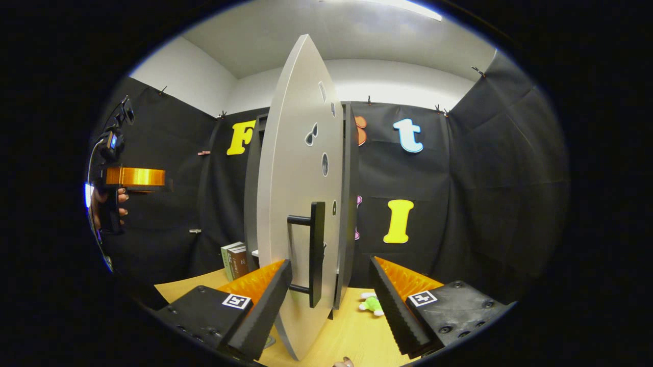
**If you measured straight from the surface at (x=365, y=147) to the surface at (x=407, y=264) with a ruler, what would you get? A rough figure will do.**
About 321 millimeters.

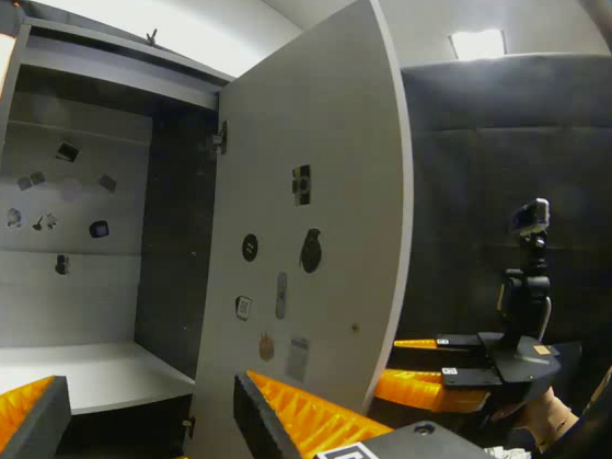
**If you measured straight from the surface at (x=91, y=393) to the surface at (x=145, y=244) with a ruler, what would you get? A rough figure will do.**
About 411 millimeters.

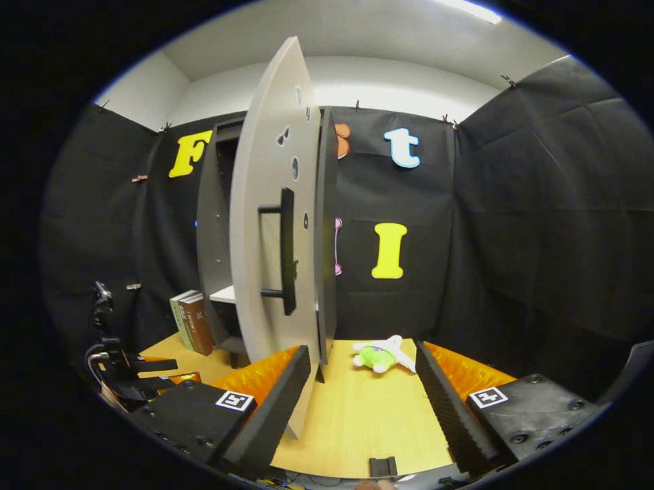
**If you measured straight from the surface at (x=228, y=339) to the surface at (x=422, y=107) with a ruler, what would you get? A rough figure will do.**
About 598 millimeters.

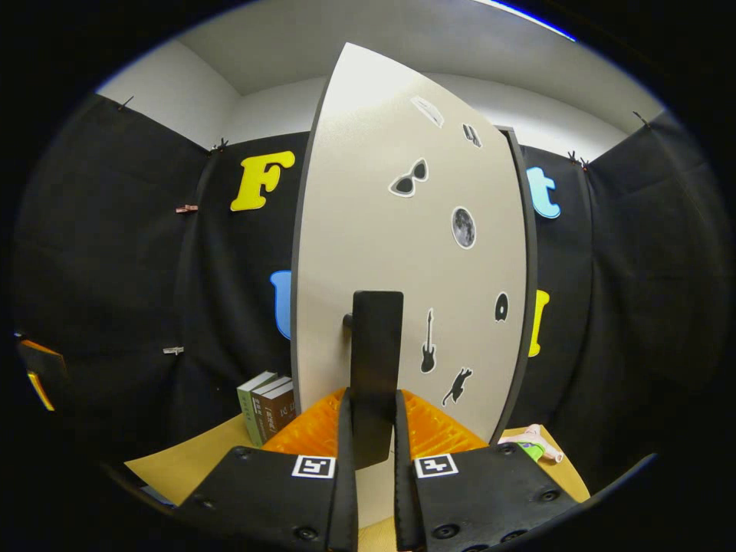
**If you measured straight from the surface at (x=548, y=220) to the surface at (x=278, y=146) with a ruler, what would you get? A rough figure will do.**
About 1063 millimeters.

